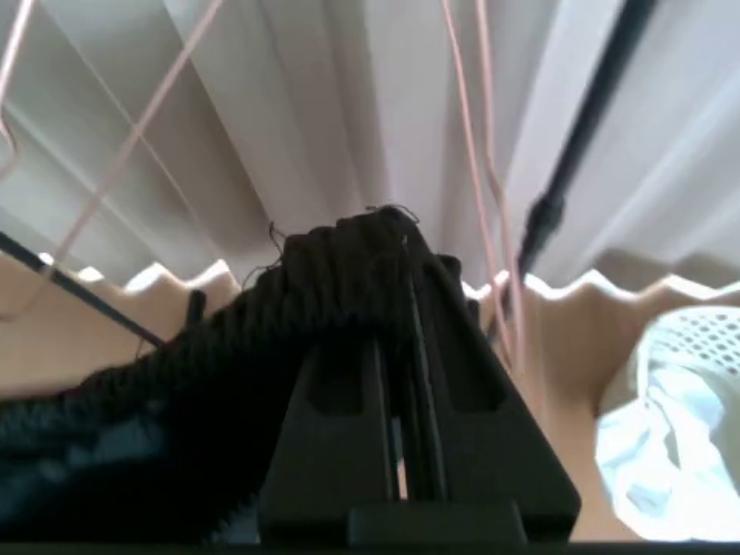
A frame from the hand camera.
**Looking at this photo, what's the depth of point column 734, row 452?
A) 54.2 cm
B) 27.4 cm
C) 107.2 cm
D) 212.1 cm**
C

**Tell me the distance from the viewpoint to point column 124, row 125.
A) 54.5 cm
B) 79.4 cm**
B

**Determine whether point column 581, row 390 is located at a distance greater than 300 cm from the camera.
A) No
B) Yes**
A

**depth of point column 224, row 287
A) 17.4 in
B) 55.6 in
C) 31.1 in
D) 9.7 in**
B

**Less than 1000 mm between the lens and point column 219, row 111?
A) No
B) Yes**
B

